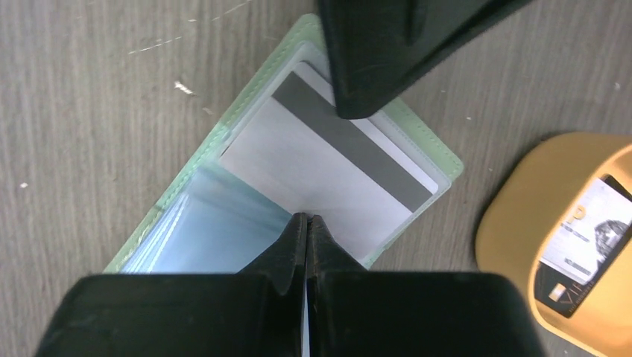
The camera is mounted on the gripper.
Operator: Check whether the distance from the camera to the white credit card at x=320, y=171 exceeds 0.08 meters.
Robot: Yes
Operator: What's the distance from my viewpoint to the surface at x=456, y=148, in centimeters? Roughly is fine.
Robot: It's roughly 17 centimeters from the lens.
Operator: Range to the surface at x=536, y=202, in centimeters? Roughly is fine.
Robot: Estimated at 15 centimeters.
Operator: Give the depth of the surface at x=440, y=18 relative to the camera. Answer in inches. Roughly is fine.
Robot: Around 3 inches.
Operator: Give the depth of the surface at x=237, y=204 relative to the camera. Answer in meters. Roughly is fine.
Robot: Its depth is about 0.14 meters.
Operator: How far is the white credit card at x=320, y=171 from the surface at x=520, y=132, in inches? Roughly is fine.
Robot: The distance is about 4 inches.
